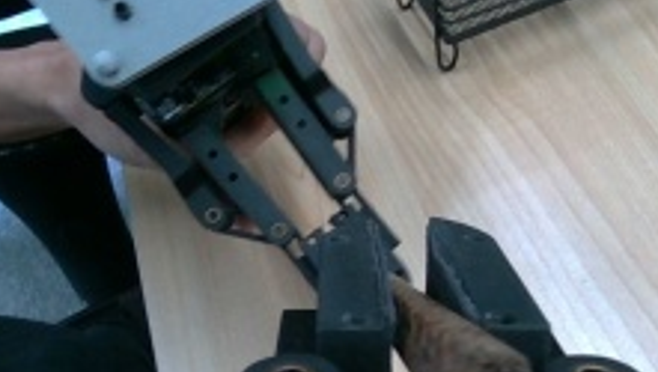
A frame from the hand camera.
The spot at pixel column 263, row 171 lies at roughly 372mm from the camera.
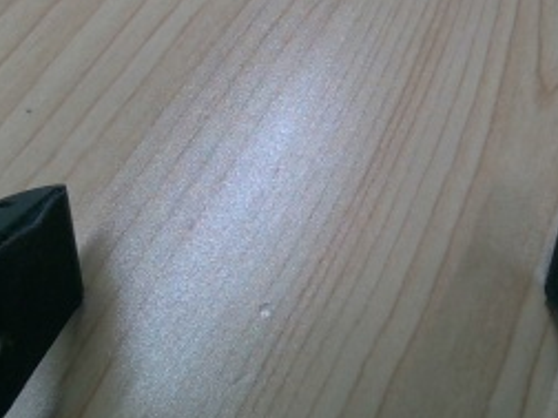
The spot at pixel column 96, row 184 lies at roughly 105mm from the camera.
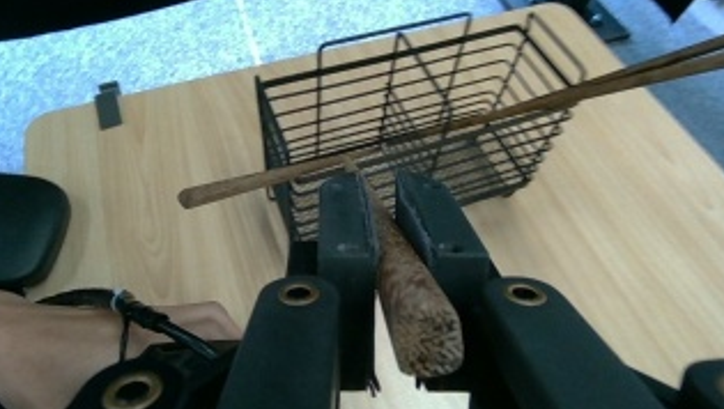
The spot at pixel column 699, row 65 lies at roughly 267mm from the camera.
